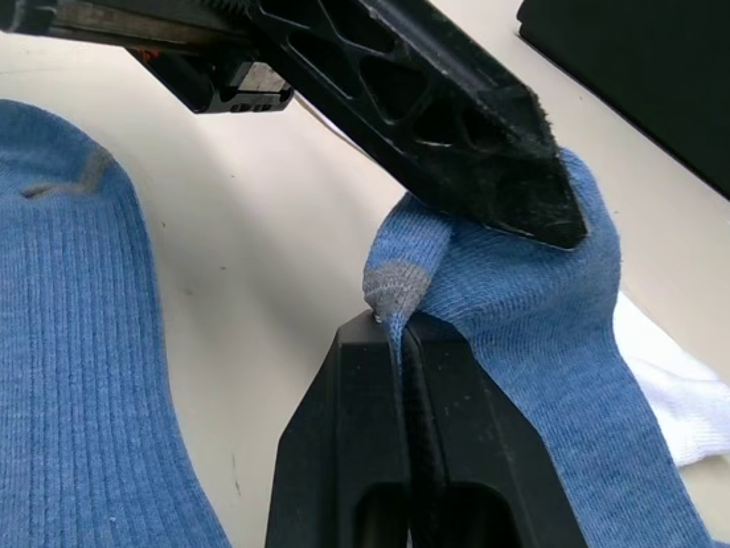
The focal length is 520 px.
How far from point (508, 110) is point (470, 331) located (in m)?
0.042

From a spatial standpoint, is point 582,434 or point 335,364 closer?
point 335,364

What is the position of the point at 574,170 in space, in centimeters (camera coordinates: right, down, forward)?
(3.9, -1.9, 9.7)

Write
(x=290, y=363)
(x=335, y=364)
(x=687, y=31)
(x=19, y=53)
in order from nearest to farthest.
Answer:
(x=335, y=364) < (x=290, y=363) < (x=19, y=53) < (x=687, y=31)

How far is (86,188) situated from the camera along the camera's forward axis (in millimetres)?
175

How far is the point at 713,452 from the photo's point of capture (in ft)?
0.631

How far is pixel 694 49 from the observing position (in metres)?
0.399

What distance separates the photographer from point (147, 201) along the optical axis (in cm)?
18.9

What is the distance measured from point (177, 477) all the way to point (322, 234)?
0.113 metres

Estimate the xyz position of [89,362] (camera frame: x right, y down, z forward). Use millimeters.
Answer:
(-73, 23, 133)

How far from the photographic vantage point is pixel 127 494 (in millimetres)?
116

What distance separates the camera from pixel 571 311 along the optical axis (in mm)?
108

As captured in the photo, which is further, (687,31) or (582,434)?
(687,31)

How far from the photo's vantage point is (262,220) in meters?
0.204

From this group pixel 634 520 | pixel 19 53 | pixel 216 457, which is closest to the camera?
pixel 634 520

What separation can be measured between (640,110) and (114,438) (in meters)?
0.465

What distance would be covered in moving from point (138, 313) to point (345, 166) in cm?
13.4

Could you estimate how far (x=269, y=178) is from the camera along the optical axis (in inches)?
8.84

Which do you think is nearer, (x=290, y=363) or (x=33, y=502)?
(x=33, y=502)

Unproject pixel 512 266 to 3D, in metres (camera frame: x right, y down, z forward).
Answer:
(0.029, -0.001, 0.103)

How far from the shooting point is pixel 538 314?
0.105 meters

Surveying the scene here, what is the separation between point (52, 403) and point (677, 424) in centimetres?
20.9

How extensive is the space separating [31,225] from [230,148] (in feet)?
0.310
